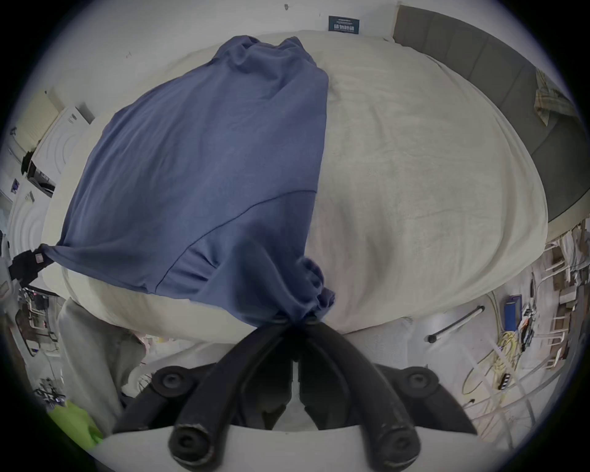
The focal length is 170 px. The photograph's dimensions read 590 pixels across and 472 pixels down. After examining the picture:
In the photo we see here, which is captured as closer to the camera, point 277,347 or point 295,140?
point 277,347

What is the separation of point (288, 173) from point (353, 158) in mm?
65

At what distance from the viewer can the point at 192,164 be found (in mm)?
153

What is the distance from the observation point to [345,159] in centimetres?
14.8

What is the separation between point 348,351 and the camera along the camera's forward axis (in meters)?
0.063

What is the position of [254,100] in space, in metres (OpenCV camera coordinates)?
(-0.048, -0.164, 0.166)

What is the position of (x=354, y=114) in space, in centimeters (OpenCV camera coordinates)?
(7.1, -14.7, 16.9)

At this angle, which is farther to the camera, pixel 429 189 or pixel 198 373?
pixel 429 189

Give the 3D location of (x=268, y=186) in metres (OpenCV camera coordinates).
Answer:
(-0.022, -0.041, 0.136)

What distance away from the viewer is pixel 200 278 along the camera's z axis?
0.133 meters

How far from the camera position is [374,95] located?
0.600 feet

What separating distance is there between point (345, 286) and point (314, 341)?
2.36 inches

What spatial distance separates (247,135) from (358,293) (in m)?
0.174

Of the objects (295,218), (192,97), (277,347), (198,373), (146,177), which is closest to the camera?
(198,373)

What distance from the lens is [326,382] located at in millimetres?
58

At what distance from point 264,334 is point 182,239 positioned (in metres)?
0.114

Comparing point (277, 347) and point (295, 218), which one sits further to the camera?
point (295, 218)

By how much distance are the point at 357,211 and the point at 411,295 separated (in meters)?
0.083

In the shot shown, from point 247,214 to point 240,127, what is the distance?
10.2 cm

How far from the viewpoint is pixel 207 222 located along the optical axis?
137 mm

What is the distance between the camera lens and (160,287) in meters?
0.136

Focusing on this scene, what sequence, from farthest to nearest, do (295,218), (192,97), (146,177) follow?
(192,97) → (146,177) → (295,218)

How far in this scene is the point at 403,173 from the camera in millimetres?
141
